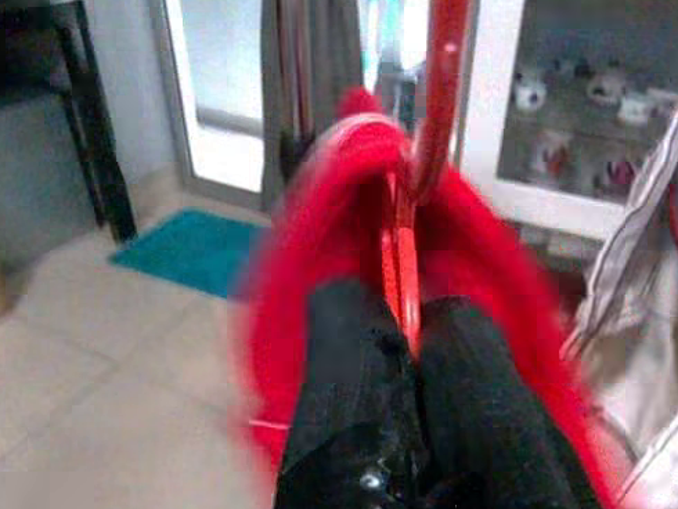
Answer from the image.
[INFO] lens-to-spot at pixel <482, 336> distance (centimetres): 8
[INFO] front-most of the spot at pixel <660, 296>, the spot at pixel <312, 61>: spot at pixel <660, 296>
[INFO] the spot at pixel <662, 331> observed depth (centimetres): 33
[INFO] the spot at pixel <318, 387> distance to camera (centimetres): 7
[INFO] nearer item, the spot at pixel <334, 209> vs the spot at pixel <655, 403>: spot at pixel <334, 209>
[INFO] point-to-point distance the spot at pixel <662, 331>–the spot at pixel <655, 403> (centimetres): 4
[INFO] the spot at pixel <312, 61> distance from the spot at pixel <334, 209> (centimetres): 124
